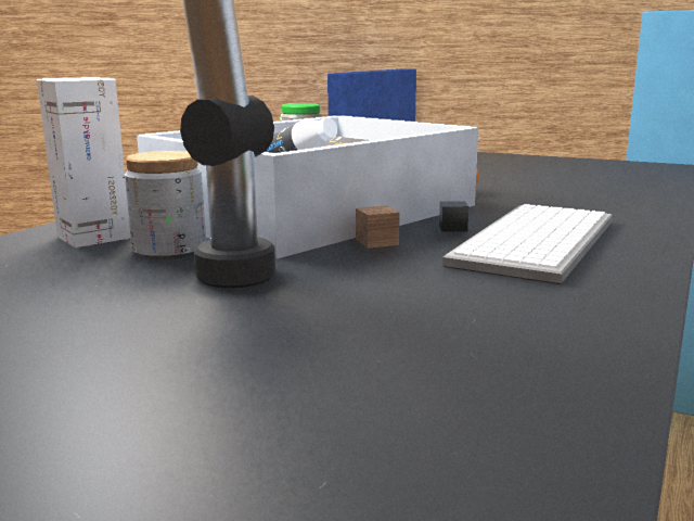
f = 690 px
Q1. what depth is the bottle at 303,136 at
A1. 103.0 centimeters

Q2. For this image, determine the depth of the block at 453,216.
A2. 91.7 centimeters

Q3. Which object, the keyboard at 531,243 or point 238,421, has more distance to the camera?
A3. the keyboard at 531,243

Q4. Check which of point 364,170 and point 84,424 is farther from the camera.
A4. point 364,170

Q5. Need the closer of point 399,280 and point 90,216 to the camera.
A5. point 399,280

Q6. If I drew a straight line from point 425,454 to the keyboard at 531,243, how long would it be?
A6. 44.4 centimeters

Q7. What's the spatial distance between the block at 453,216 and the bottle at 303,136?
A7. 26.7 centimeters

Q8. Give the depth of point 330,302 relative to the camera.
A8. 66.7 centimeters

